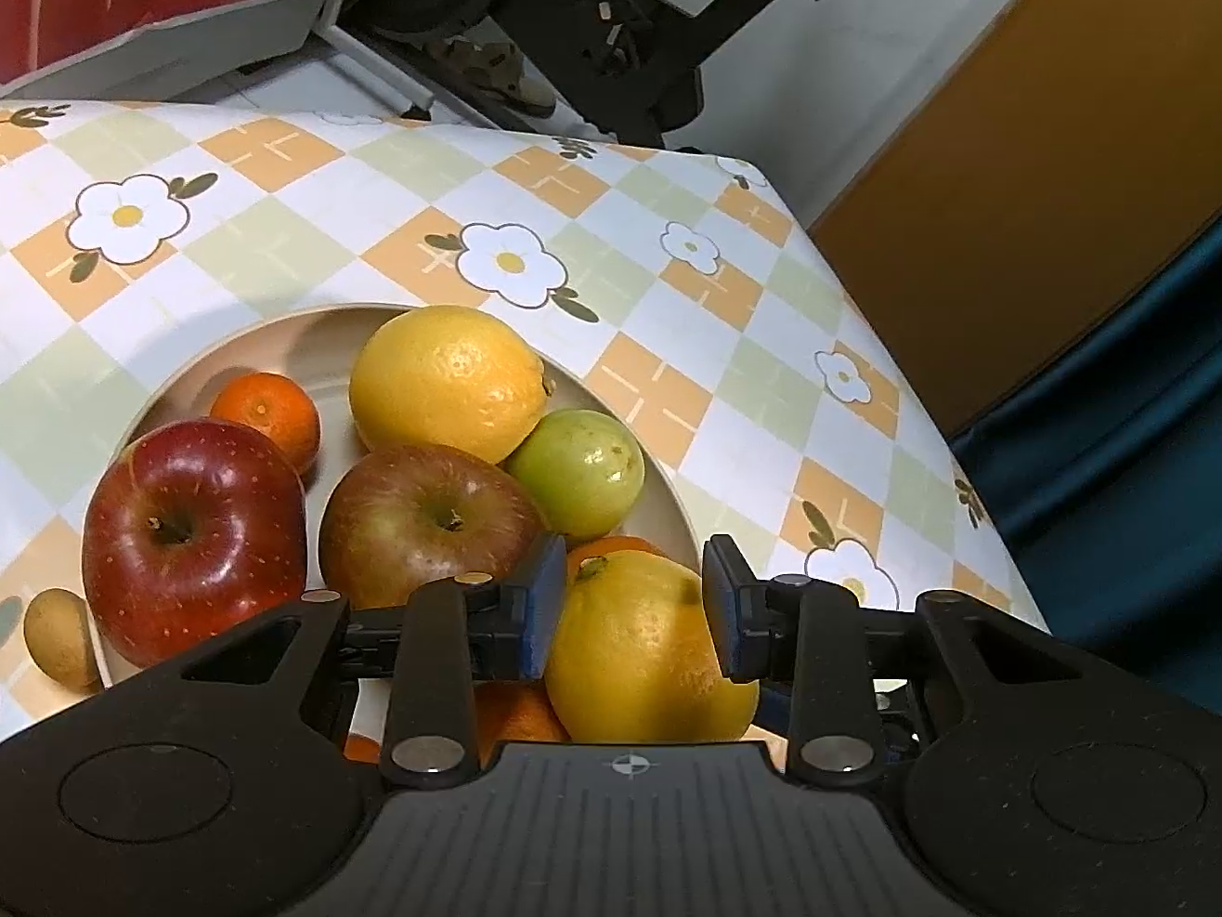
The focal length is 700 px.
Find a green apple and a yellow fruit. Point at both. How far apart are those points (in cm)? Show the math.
Green apple: pixel (581, 468), depth ≈ 21.3 cm
Yellow fruit: pixel (442, 375), depth ≈ 19.4 cm
Gap across the image ≈ 4.8 cm
Depth gap = 21.3 - 19.4 = 1.9 cm
Distance = √(gap across the image² + depth gap²) = √(4.8² + 1.9²) = 5.2 cm
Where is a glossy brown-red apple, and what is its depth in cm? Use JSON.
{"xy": [194, 522], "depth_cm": 13.1}
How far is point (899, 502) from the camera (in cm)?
35.0
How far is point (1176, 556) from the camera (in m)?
0.447
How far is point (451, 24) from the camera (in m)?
1.081
